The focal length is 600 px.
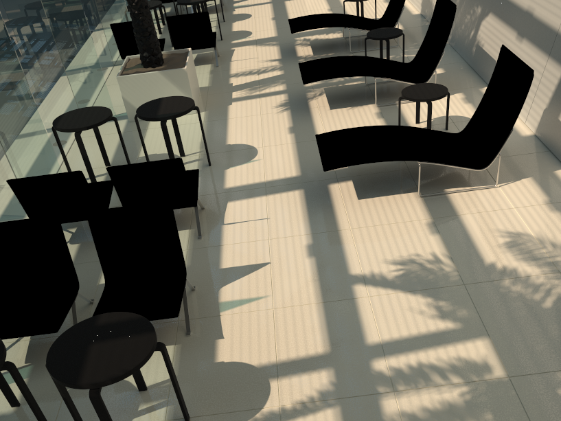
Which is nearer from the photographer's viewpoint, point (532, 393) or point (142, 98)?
point (532, 393)

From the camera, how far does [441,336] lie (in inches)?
177

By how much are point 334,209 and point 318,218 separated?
0.77ft

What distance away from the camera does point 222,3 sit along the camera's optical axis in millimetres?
14951

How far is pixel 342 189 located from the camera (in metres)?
6.78

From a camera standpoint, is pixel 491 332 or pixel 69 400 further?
pixel 491 332

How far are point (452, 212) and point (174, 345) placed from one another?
10.1ft

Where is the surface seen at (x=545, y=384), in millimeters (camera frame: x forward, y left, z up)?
(3933, -1839, -1183)

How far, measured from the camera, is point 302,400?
4092 mm

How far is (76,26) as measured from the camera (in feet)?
29.4

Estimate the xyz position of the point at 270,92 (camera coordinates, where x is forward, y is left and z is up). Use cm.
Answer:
(982, 15, 176)

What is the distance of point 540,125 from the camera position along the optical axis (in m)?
7.31

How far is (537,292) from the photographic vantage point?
482 centimetres

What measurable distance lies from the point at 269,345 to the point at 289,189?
264cm

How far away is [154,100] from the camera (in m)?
7.62

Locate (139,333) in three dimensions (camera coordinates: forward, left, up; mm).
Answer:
(3762, 895, -771)

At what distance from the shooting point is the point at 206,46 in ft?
36.9

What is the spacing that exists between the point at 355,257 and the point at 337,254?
179mm

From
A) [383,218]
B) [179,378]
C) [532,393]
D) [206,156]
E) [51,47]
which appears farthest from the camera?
[51,47]

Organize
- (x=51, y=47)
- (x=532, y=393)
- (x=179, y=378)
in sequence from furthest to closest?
(x=51, y=47), (x=179, y=378), (x=532, y=393)

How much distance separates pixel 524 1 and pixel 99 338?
23.0ft

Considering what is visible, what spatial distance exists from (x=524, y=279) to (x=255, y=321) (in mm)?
2306

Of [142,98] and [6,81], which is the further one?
[142,98]
